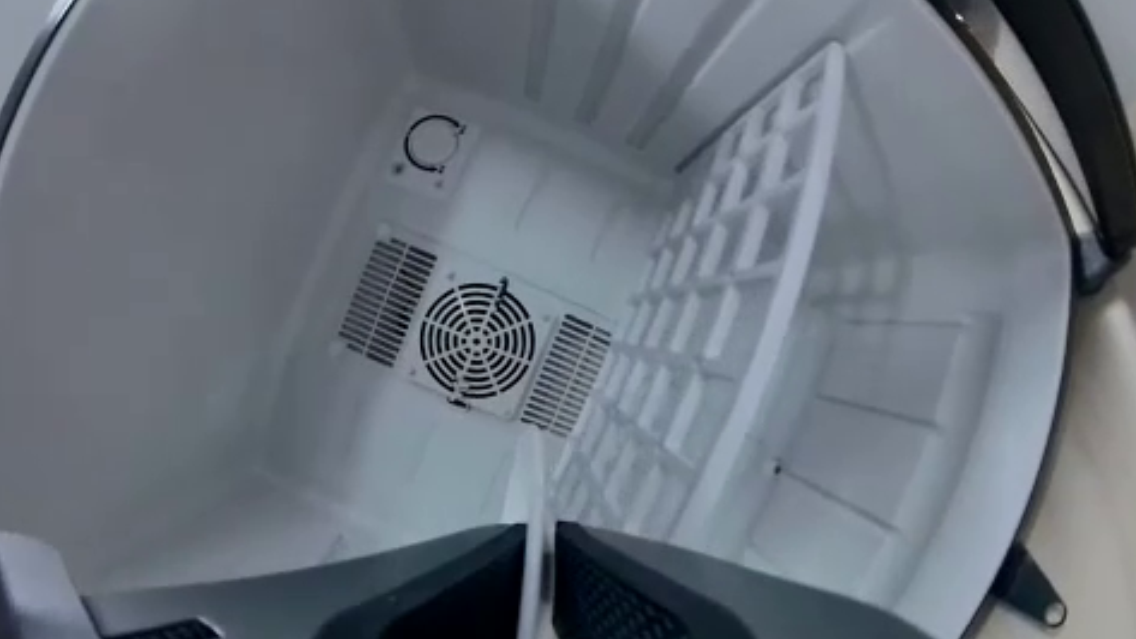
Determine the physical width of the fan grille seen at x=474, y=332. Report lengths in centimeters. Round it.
8 centimeters
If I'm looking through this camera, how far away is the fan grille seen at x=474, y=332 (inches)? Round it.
10 inches
